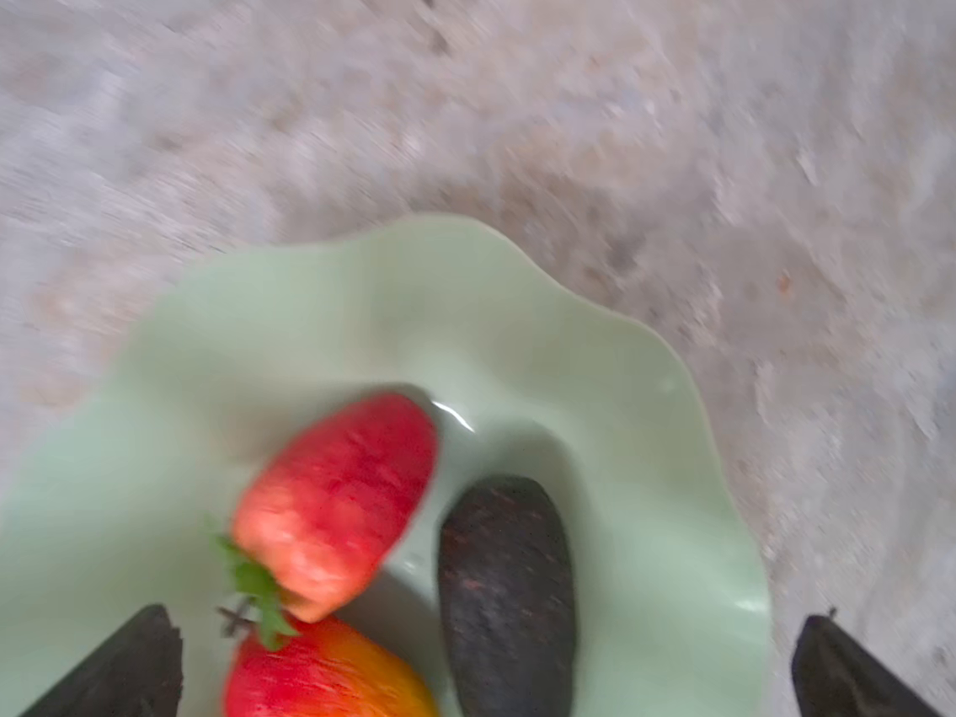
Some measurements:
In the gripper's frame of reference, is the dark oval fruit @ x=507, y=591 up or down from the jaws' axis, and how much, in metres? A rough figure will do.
0.08 metres down
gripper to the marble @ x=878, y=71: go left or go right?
right
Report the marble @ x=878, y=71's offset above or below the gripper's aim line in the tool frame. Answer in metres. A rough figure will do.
0.06 metres up
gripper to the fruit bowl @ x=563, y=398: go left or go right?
right
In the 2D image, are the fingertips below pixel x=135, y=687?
no
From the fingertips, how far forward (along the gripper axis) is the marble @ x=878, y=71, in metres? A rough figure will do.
0.21 metres
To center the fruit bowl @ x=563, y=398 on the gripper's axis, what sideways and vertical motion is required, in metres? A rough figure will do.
0.02 metres right, 0.03 metres down
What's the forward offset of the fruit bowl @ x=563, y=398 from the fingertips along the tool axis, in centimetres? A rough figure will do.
11 centimetres
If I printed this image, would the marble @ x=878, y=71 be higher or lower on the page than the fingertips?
higher
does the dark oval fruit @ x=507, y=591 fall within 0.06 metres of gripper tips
no
